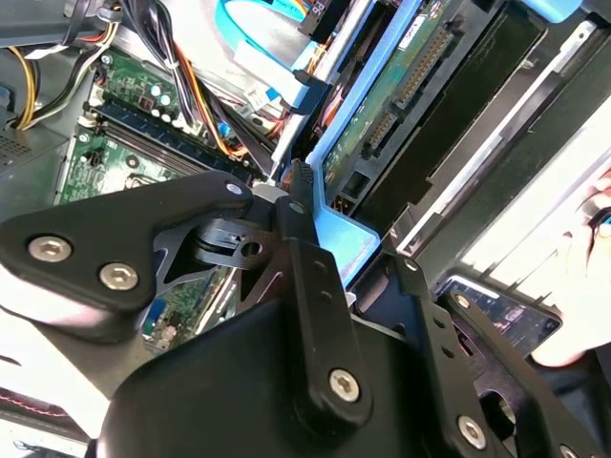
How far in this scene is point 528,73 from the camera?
159mm

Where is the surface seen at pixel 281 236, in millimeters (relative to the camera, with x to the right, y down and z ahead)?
(-6, 3, 104)

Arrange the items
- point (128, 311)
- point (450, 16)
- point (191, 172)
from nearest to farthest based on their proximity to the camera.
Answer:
point (128, 311) → point (450, 16) → point (191, 172)

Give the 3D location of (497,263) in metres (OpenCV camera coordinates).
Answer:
(0.207, 0.040, 0.402)

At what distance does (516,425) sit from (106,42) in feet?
1.071

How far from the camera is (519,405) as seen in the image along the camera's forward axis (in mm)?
89

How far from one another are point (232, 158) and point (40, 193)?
0.177 meters

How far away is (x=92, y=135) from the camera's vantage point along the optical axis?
32.2 centimetres

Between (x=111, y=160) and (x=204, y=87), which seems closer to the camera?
(x=204, y=87)

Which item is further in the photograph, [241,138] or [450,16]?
[241,138]

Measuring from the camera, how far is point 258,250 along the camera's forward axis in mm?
111

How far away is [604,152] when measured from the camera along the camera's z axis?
13.39 inches

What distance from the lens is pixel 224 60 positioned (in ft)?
1.009

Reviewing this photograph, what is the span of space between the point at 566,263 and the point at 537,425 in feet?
1.209

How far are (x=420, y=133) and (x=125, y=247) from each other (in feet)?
0.340

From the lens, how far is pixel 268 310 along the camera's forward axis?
0.261 ft

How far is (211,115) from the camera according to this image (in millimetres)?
264

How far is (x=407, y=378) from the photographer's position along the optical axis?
8.1cm

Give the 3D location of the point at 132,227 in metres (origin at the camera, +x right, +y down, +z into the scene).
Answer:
(-0.035, 0.000, 0.077)

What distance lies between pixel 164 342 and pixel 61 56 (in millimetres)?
284

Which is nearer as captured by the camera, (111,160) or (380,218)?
(380,218)

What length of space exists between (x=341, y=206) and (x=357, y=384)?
0.290 ft

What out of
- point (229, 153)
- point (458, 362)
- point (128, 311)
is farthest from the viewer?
point (229, 153)
